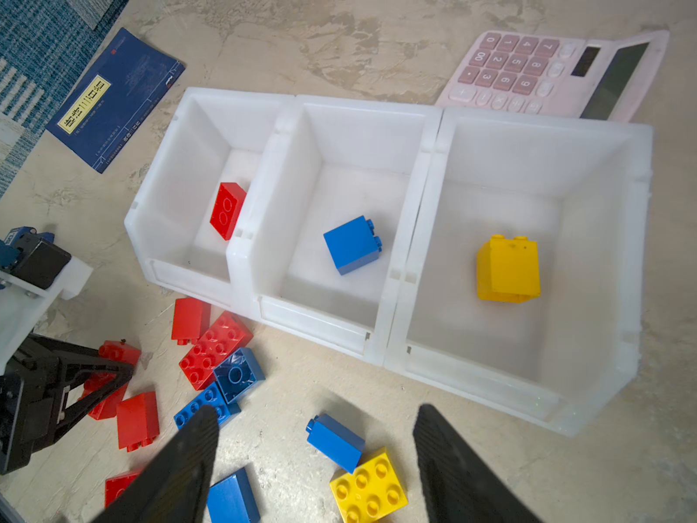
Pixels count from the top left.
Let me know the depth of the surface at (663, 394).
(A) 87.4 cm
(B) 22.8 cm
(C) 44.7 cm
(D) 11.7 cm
B
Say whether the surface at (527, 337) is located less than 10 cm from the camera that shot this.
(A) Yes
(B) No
B
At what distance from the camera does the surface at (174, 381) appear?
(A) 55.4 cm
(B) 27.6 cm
B
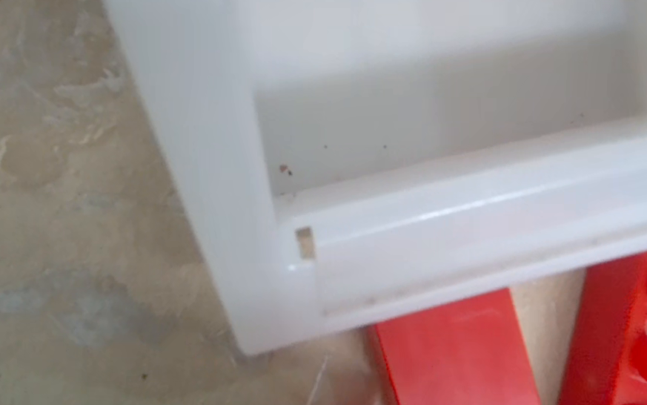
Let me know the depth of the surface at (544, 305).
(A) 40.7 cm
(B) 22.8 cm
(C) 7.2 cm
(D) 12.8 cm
D
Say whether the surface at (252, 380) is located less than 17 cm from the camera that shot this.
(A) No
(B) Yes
B
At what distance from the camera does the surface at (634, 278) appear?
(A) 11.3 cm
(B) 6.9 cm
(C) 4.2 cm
A
